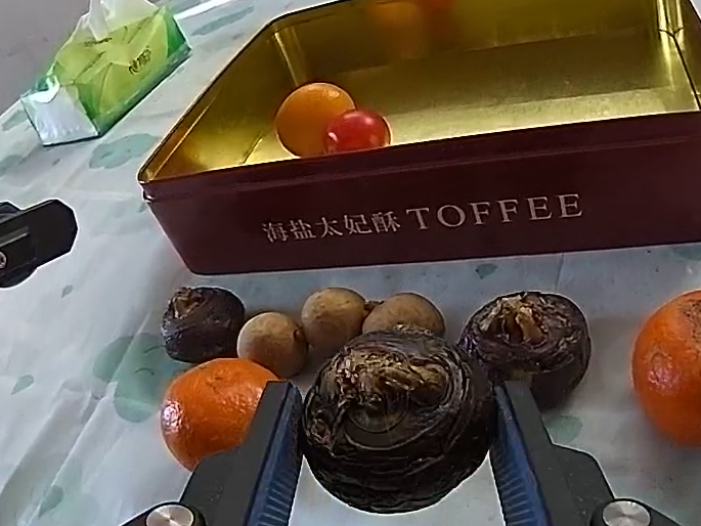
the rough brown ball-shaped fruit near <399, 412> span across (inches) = 1.3
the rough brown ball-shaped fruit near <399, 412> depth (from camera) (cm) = 10.7
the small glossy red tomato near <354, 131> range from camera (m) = 0.283
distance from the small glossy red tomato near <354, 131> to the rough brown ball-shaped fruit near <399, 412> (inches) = 7.6
